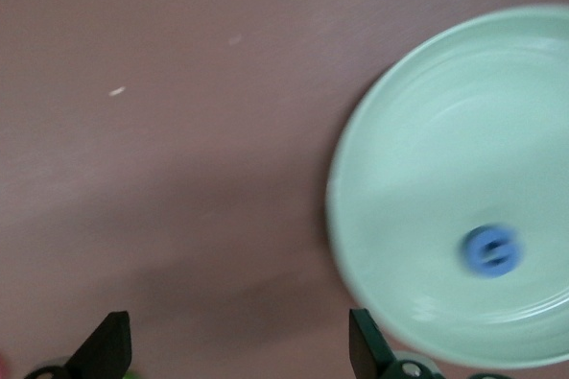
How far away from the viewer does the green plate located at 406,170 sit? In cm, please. About 22.2cm
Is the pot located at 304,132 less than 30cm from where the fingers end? This image doesn't seem to have a pot in it.
